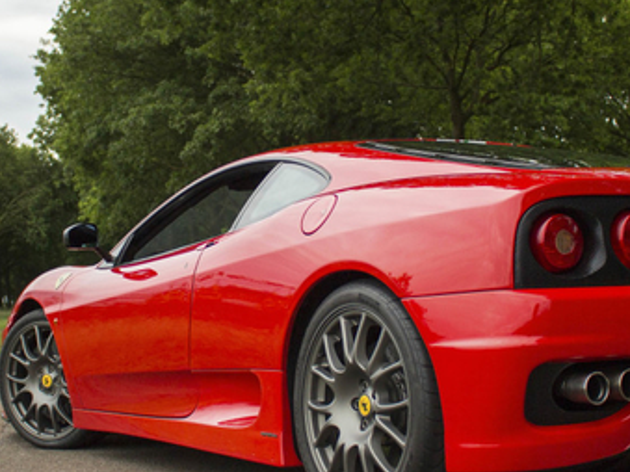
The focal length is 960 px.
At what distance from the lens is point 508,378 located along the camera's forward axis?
258cm

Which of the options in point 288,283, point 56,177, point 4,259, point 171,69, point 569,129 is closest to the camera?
point 288,283

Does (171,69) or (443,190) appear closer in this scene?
(443,190)

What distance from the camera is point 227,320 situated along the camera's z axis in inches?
142

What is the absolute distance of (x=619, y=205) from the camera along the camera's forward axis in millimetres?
2727

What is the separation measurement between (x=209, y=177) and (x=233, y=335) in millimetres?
919

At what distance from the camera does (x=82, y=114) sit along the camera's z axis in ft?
83.5

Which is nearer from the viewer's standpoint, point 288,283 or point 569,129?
point 288,283

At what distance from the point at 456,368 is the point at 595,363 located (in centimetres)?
38

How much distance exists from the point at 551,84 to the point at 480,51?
1879 millimetres

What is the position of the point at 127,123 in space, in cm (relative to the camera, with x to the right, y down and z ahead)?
(-441, -263, 2264)

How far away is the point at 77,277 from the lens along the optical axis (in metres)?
4.89

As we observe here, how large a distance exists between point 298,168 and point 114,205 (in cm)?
2371

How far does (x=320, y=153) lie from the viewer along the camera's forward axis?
368cm

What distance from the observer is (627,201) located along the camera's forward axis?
2.74 m

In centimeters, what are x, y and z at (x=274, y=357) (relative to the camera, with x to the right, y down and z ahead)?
(-14, 43, 334)

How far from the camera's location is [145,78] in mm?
24281

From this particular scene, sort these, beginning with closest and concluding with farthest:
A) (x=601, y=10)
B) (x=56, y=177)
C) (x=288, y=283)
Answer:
(x=288, y=283) → (x=601, y=10) → (x=56, y=177)

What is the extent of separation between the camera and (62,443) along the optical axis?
490 centimetres

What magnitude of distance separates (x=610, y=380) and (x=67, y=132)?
83.4ft

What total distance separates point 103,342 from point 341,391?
175 centimetres

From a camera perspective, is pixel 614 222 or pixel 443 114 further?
pixel 443 114

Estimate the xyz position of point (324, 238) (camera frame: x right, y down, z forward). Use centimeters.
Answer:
(3, 1, 323)
